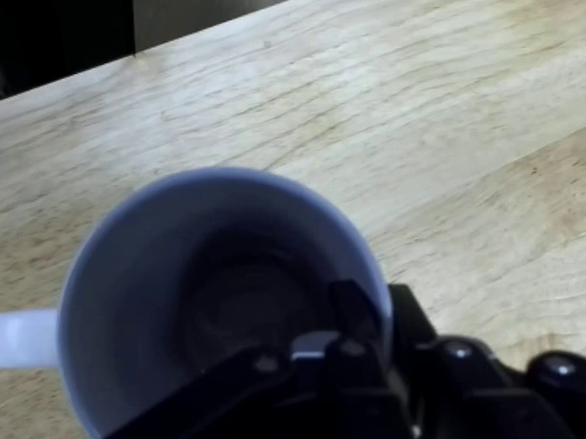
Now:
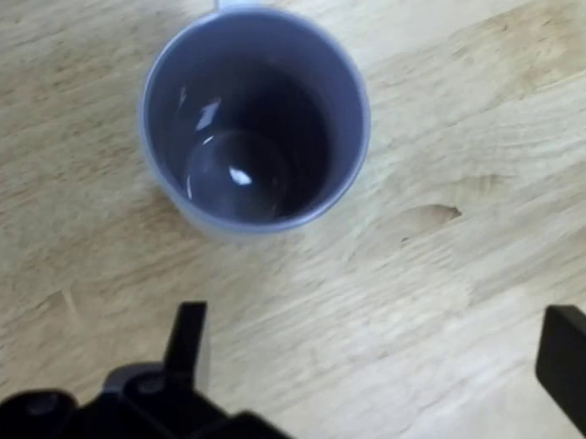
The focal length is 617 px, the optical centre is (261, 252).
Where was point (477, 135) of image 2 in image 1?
[525, 290]
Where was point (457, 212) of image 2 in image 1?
hidden
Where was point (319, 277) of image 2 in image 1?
out of view
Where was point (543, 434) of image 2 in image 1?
out of view
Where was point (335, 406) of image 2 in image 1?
out of view
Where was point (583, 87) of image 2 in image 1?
out of view
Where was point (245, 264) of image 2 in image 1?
out of view
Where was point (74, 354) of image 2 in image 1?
out of view
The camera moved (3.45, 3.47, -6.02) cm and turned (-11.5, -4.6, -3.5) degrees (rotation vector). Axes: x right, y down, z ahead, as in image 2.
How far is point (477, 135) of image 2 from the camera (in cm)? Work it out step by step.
Match in image 1: (525, 290)
Lens distortion: small
Without the rotation = (525, 290) rotated by (11.5, 4.6, 3.5) degrees = (588, 183)
Parallax in x = 588 − 477 = 111 px
Pixels from centre = 588 − 261 = 327 px
Depth = (focal length × move right − pixels from centre × move ahead) ÷ parallax = (617 × 3.45 − 327 × (-6.02)) ÷ 111 = (2128.65 − (-1968.54)) ÷ 111 = 4097.19 ÷ 111 = 36.9 cm
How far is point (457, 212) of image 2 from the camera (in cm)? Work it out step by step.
Match in image 1: hidden, so can't triangulate
Depth by eye ≈ 36.2 cm
